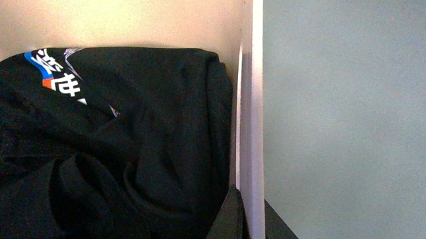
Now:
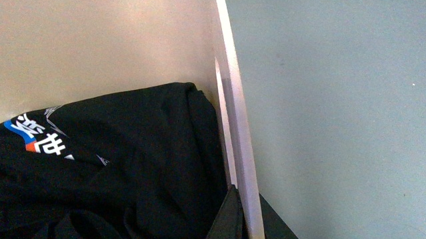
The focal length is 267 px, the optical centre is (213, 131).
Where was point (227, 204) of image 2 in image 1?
on the gripper
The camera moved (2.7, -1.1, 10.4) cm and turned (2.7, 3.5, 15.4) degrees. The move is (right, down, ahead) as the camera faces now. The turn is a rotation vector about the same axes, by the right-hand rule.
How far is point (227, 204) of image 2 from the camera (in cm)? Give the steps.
Same point in image 1: it moves with the camera, so can't triangulate
Estimated depth ≈ 8.4 cm
